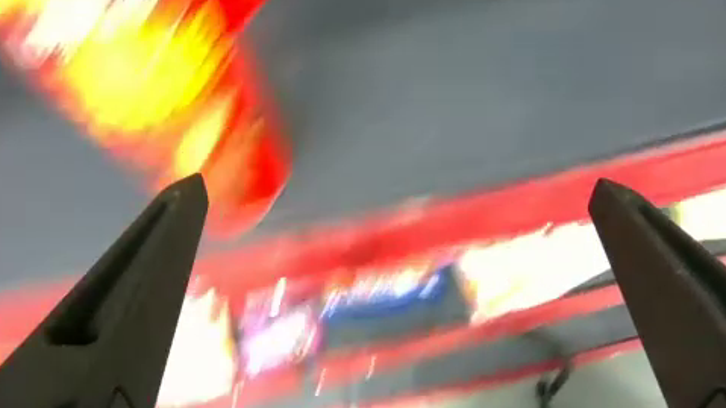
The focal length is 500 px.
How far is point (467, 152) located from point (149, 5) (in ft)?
0.636

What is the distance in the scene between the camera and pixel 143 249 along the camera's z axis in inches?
3.76

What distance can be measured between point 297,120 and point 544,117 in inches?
6.17

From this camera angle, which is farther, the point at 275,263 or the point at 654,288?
the point at 275,263

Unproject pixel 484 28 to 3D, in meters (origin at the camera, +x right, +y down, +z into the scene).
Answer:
(0.084, -0.122, 0.347)

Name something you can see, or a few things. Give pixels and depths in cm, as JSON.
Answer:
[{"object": "red can", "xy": [138, 56], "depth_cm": 18.5}]

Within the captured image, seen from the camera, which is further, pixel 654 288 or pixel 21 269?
pixel 21 269

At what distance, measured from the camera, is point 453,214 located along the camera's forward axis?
29.2cm

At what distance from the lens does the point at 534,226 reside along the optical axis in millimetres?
310

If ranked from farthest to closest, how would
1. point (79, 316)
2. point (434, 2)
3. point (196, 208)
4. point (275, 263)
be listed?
point (434, 2), point (275, 263), point (196, 208), point (79, 316)

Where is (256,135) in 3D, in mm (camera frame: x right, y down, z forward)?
(-54, -35, 254)

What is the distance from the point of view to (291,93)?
13.31 inches

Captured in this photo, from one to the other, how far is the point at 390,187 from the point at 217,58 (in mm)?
131

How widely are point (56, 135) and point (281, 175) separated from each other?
17.2 centimetres

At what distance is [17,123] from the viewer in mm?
352

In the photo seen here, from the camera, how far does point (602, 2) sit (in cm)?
34.7

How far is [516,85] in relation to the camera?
12.73 inches

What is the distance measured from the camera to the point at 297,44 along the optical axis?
0.357 meters
